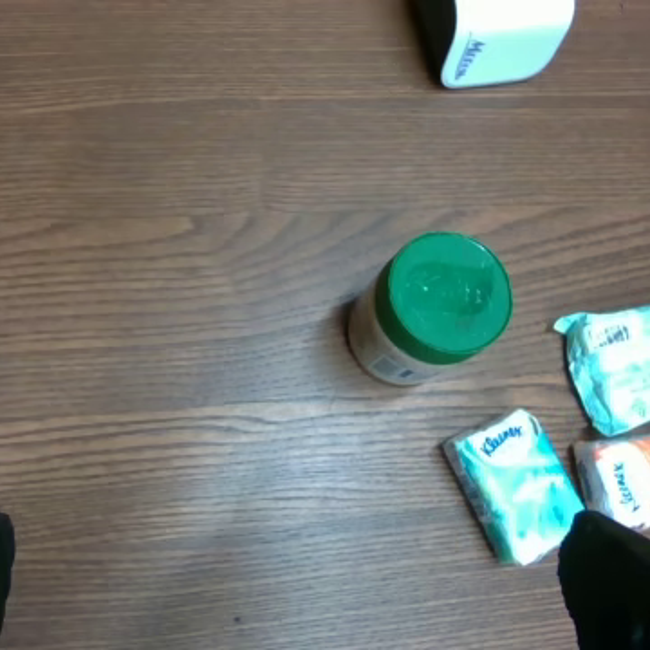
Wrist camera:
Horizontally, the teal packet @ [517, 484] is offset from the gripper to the right.
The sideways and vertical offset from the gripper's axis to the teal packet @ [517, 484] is 13 cm right and 15 cm down.
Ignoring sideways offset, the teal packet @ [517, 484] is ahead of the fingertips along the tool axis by 18 cm.
